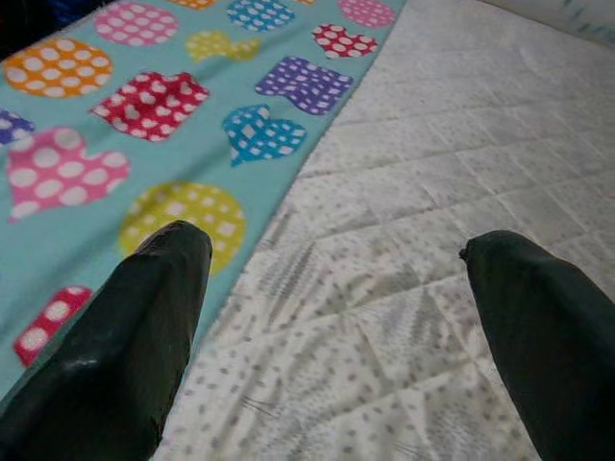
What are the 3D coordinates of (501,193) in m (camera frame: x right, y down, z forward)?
(0.195, -0.037, 0.401)

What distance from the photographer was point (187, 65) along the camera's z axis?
42.4cm

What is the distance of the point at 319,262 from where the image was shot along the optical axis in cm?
30.9

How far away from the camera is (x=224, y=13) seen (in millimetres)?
501

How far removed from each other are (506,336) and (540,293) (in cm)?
1.7

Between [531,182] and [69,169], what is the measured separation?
0.45m

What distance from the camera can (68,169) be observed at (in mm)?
315

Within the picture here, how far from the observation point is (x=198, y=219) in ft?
1.01

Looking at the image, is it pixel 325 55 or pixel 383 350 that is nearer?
pixel 383 350

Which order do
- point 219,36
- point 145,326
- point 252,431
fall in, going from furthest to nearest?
point 219,36 > point 252,431 > point 145,326

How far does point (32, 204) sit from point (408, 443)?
1.028 ft

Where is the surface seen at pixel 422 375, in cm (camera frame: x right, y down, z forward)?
(7.7, 10.0, 27.0)

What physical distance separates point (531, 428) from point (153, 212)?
28.8 centimetres

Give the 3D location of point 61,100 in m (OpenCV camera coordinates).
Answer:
(-0.232, -0.120, 0.360)

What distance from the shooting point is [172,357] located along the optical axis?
0.244 feet

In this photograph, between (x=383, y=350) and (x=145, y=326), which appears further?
(x=383, y=350)

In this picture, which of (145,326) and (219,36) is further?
(219,36)

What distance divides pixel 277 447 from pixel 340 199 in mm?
204

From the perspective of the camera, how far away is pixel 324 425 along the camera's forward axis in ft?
0.79

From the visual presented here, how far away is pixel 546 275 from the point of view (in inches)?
2.86

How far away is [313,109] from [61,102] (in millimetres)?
243

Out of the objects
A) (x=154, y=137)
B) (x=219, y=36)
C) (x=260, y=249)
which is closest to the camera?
(x=260, y=249)

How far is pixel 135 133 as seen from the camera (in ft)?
1.15
